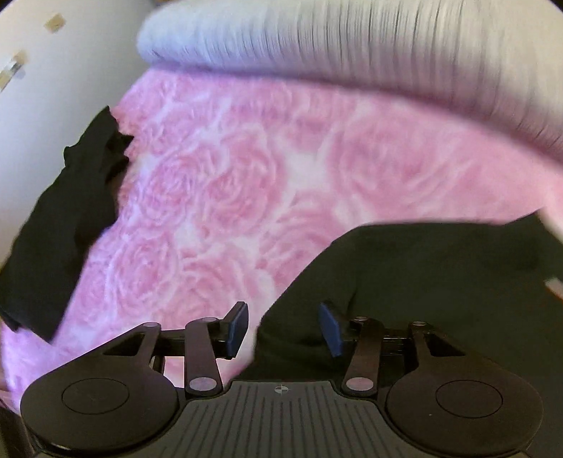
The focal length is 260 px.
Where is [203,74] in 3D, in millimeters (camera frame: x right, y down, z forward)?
(-151, -308, 440)

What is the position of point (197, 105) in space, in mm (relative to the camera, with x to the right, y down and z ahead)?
(-140, -211, 394)

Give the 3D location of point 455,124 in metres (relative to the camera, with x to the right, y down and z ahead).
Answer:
(0.178, -0.109, 0.209)

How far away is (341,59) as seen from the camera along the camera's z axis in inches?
9.81

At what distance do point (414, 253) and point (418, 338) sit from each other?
11.8 cm

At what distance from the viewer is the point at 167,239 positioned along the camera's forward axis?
0.915 ft

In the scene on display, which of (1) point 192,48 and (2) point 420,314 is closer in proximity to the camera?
(2) point 420,314

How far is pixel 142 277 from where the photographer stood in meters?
0.270

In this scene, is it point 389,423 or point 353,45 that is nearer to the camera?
point 389,423

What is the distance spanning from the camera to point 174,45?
0.386m

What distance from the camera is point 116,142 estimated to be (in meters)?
0.414

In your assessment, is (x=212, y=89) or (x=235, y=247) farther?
(x=212, y=89)

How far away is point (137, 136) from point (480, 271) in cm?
55.8

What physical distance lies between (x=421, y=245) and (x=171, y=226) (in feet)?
0.844

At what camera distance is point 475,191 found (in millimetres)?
178

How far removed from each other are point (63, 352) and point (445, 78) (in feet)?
2.060

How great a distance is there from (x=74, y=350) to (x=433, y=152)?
0.523 meters

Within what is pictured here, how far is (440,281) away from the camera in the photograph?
0.521 feet

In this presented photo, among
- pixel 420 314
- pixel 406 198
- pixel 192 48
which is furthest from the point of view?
pixel 192 48

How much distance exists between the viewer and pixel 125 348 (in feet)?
0.216

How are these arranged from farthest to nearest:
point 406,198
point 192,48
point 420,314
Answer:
point 192,48 > point 406,198 > point 420,314

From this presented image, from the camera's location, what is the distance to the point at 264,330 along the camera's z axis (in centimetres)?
15.0

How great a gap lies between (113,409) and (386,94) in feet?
1.090
